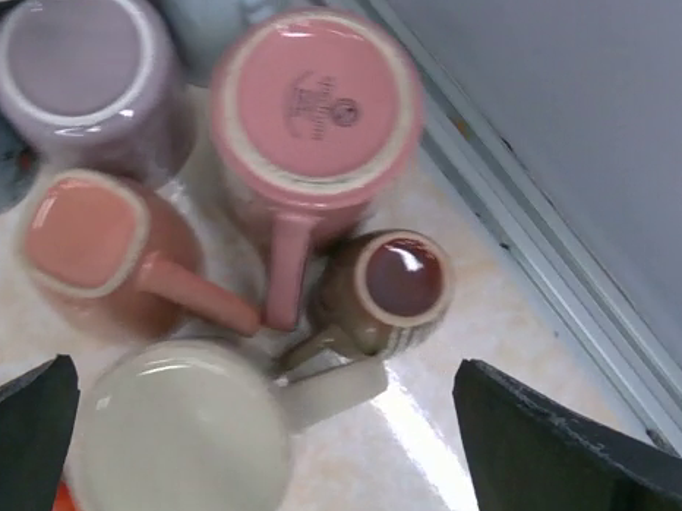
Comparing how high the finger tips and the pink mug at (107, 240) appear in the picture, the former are lower.
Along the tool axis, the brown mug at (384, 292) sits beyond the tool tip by 9 cm.
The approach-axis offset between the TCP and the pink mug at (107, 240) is 10 cm.
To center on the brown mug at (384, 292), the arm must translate right.
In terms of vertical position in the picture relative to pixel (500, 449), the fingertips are further up.
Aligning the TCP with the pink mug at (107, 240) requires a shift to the left.
